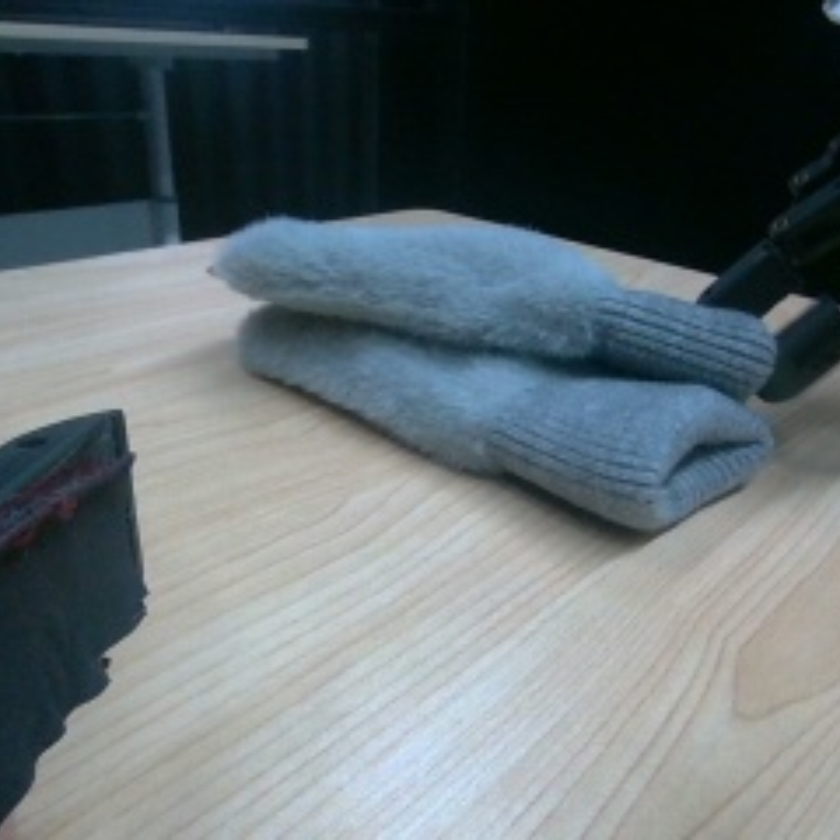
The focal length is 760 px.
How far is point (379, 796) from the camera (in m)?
0.15
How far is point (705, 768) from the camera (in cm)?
16.0
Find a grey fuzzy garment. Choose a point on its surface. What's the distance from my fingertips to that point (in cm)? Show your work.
Where the fingertips would meet: pixel (492, 470), depth ≈ 11.4 cm
Grey fuzzy garment: pixel (481, 288), depth ≈ 28.8 cm
Forward = object depth - fingertip depth = 28.8 - 11.4 = 17.4 cm
Right of the fingertips ≈ 1.1 cm
Down from the fingertips ≈ -5.7 cm
Total distance = √(forward² + right² + down²) = √(17.4² + 1.1² + (-5.7)²) = 18.3 cm
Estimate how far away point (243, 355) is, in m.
0.34
